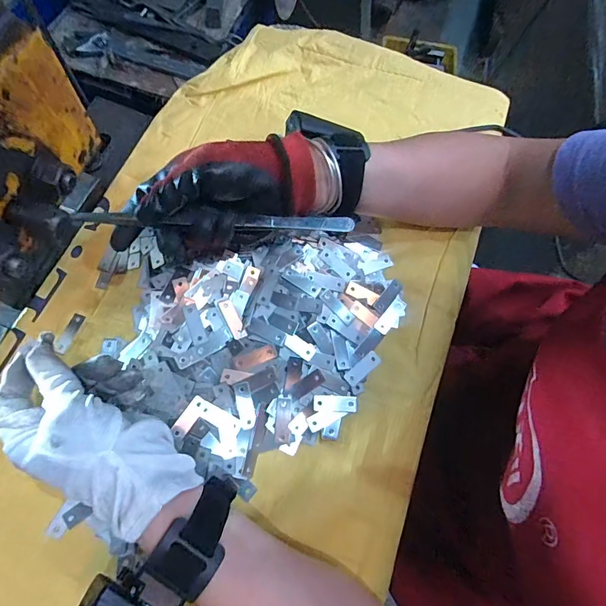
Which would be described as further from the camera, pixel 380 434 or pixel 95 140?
pixel 380 434

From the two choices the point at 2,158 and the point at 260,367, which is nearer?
the point at 2,158

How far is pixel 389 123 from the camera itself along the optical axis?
43.0 cm

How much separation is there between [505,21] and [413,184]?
1379mm

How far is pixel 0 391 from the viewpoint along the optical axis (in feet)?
0.846

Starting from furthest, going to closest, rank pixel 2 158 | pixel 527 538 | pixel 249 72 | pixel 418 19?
pixel 418 19 → pixel 249 72 → pixel 527 538 → pixel 2 158

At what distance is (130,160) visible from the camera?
394mm

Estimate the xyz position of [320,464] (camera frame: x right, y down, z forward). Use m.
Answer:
(0.013, 0.124, 0.314)

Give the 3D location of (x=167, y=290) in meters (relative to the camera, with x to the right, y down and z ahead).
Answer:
(-0.116, -0.011, 0.343)

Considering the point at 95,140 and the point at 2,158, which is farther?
the point at 95,140

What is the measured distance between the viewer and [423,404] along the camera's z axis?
0.334 meters

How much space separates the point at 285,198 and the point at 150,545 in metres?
0.248

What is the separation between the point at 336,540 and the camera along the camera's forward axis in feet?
0.993

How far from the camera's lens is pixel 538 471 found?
26.1cm

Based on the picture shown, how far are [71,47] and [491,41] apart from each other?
1.259 m

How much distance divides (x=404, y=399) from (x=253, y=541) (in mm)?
153

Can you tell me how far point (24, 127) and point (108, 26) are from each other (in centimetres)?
68.7

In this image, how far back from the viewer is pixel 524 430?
0.954 feet

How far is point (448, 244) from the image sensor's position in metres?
0.388

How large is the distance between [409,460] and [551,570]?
0.107 metres

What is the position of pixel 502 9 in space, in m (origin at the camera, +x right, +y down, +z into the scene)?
(0.657, -0.966, 1.317)

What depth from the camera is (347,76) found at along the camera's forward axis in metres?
0.441

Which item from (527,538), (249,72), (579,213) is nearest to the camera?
(527,538)
